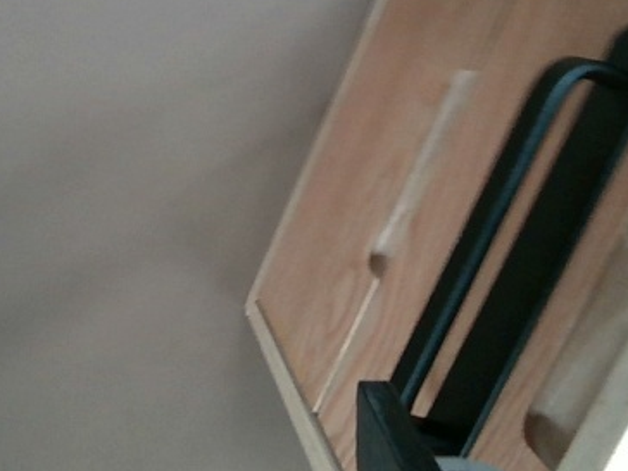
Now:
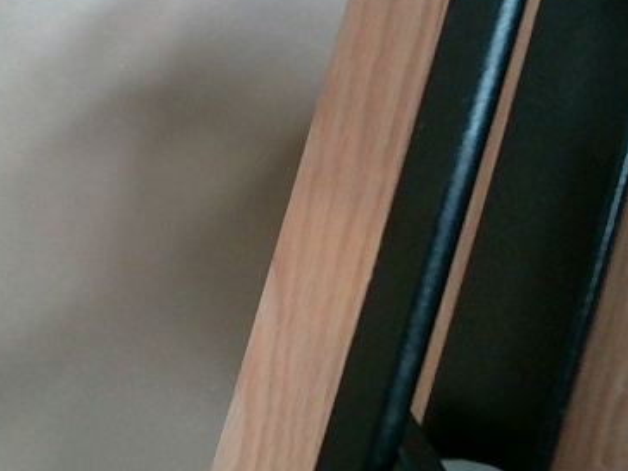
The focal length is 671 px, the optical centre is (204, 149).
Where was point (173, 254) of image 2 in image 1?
[118, 125]
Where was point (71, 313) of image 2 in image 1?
[34, 158]
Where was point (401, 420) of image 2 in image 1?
on the gripper
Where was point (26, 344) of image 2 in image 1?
out of view
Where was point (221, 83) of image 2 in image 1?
out of view
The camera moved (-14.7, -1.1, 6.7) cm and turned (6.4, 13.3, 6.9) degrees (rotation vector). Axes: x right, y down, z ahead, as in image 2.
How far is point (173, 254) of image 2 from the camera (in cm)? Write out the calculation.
In image 1: (118, 125)
Lens distortion: small
Without the rotation = (118, 125) rotated by (-6.4, -13.3, -6.9) degrees = (-46, 222)
Parallax in x = -46 − 173 = -219 px
Pixels from centre = -46 − 204 = -250 px
Depth = (focal length × move right − pixels from centre × move ahead) / parallax = (671 × (-14.7) − (-250) × 6.7) / (-219) = (-9863.7 − (-1675)) / (-219) = -8188.7 / (-219) = 37.4 cm
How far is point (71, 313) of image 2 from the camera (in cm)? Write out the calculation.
In image 1: (34, 158)
Lens distortion: small
Without the rotation = (34, 158) rotated by (-6.4, -13.3, -6.9) degrees = (-141, 271)
Parallax in x = -141 − 71 = -212 px
Pixels from centre = -141 − 204 = -345 px
Depth = (focal length × move right − pixels from centre × move ahead) / parallax = (671 × (-14.7) − (-345) × 6.7) / (-212) = (-9863.7 − (-2311.5)) / (-212) = -7552.2 / (-212) = 35.6 cm
